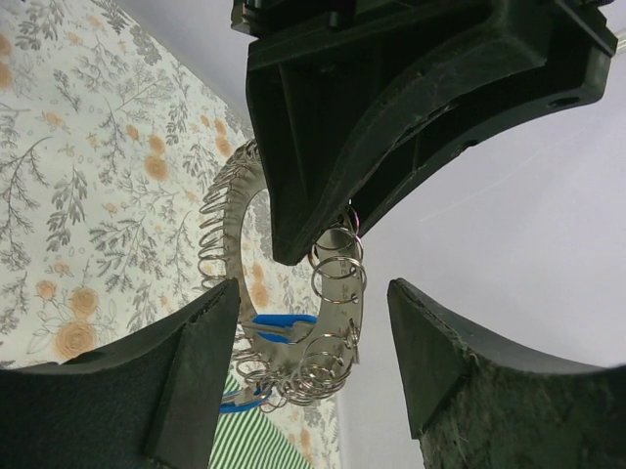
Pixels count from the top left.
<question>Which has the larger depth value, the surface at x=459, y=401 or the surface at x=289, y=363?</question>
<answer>the surface at x=289, y=363</answer>
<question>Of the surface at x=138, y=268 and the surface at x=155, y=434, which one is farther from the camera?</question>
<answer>the surface at x=138, y=268</answer>
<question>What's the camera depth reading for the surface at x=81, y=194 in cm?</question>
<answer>43.2 cm</answer>
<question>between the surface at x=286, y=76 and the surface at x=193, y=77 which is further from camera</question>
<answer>the surface at x=193, y=77</answer>
